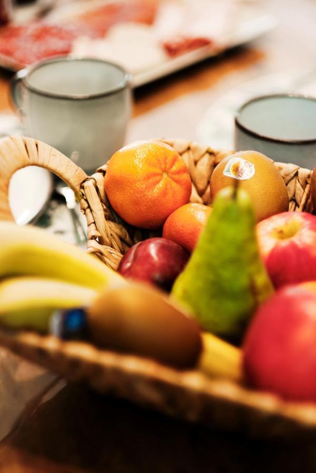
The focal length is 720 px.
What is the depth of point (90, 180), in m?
0.539
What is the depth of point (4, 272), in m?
0.425
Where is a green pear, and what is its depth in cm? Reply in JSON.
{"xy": [225, 268], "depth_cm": 42.2}
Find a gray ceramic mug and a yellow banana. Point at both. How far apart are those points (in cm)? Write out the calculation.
Gray ceramic mug: at (75, 106), depth ≈ 64.8 cm
Yellow banana: at (219, 358), depth ≈ 40.7 cm
Difference across the image ≈ 21.7 cm
Depth difference = 64.8 − 40.7 = 24.1 cm
Total distance = √(difference across the image² + depth difference²) = √(21.7² + 24.1²) = 32.4 cm
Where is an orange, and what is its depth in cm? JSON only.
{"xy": [146, 183], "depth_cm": 53.4}
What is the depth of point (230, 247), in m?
0.418
